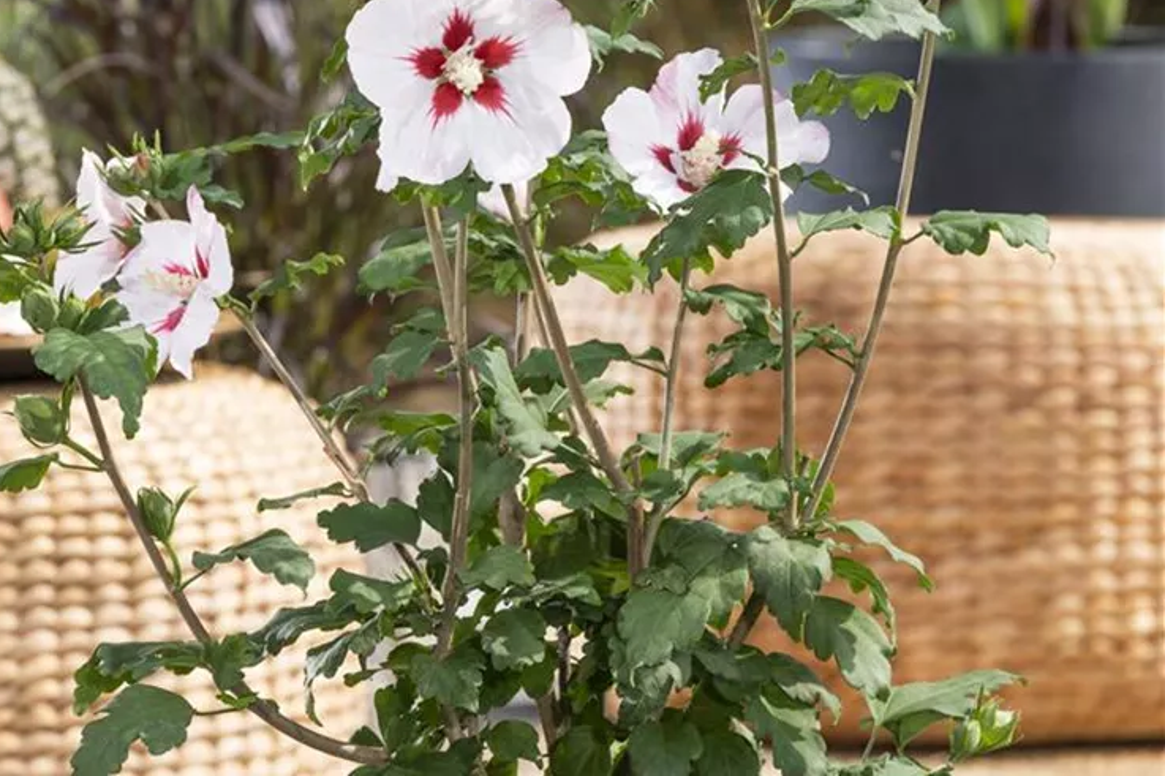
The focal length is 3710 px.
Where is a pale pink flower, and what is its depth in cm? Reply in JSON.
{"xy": [467, 73], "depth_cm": 147.1}
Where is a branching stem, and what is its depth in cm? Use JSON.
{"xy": [778, 210], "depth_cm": 159.3}
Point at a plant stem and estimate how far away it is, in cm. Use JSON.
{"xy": [898, 201], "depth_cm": 165.6}
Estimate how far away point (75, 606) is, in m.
2.207
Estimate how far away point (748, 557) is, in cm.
158.1
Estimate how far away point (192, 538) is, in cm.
227.0
